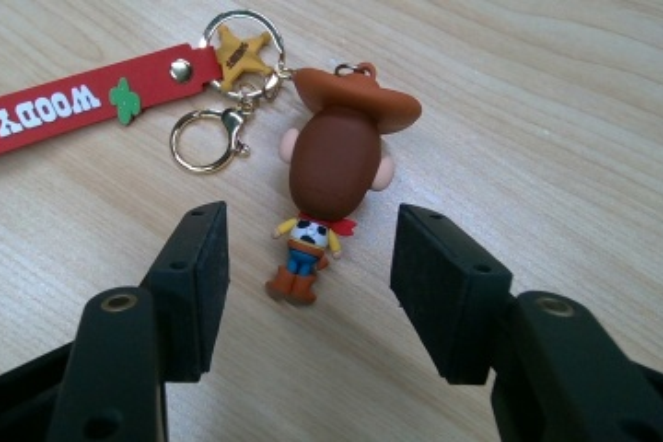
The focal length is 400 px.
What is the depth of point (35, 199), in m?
0.135
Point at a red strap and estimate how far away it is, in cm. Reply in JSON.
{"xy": [39, 113], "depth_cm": 13.1}
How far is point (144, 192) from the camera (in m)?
0.137
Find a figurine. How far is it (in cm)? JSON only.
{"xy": [341, 168], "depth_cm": 11.8}
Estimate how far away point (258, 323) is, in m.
0.129
